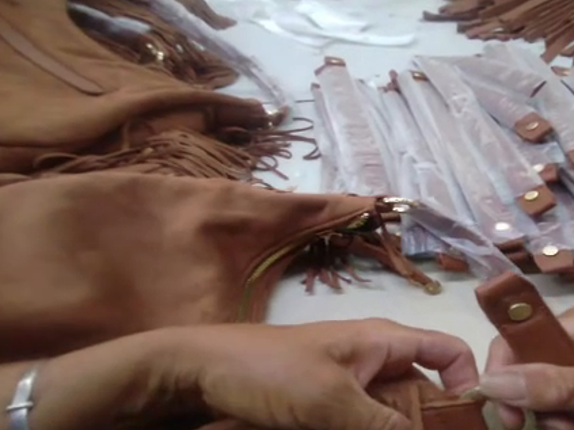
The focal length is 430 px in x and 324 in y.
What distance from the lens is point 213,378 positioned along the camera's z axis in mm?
170

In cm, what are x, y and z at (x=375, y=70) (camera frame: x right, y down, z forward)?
(13.0, -27.8, 63.8)

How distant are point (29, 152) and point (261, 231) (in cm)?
19.0

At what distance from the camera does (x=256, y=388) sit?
0.159m

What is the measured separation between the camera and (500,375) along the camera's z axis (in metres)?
0.151

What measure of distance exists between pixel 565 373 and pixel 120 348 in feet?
0.578

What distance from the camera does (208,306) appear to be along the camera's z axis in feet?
0.918

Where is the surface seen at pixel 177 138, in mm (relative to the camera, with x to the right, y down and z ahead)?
(-83, -82, 399)

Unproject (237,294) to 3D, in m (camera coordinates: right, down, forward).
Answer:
(-0.030, 0.068, 0.289)

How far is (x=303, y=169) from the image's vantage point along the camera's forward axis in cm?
45.1

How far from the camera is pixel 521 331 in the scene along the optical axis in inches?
6.05

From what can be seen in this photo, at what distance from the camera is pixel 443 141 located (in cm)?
36.7

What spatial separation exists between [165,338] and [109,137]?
26.9 cm

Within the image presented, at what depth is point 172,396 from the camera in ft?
0.592

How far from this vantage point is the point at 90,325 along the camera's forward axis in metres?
0.259

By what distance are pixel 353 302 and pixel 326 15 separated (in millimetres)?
784

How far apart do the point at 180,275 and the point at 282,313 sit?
73 mm
